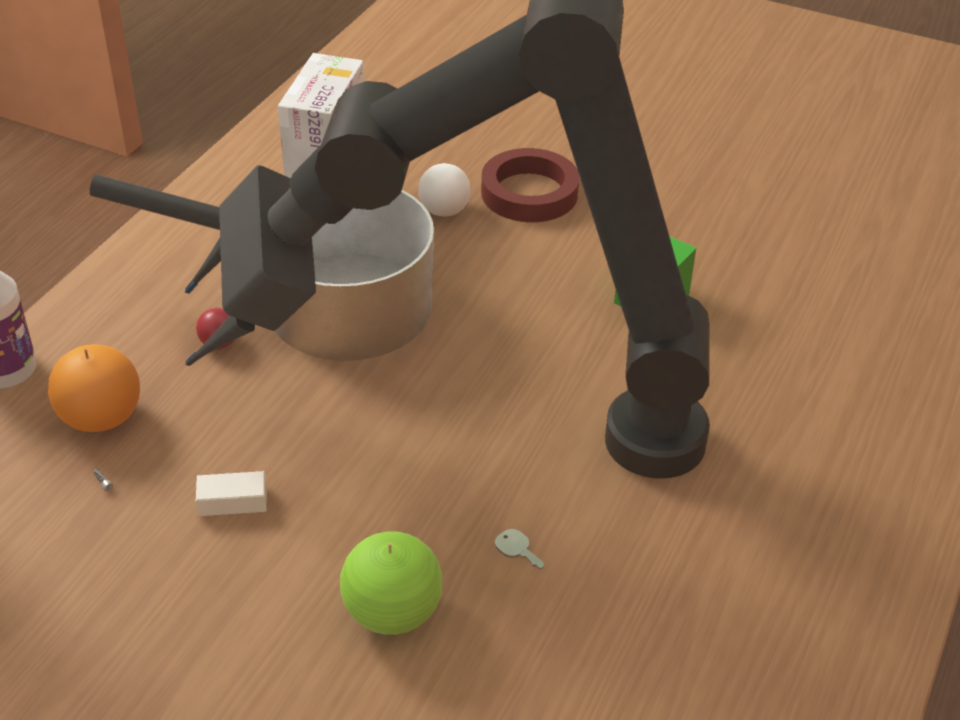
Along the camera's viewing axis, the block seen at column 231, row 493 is 119.3 cm out.
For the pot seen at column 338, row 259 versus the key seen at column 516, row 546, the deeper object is the pot.
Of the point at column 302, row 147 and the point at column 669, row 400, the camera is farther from the point at column 302, row 147.
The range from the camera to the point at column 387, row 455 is 125.9 cm.
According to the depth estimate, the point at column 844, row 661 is 110.2 cm from the camera.
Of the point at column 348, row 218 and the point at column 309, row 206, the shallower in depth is the point at column 309, row 206.
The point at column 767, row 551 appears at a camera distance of 118.3 cm.
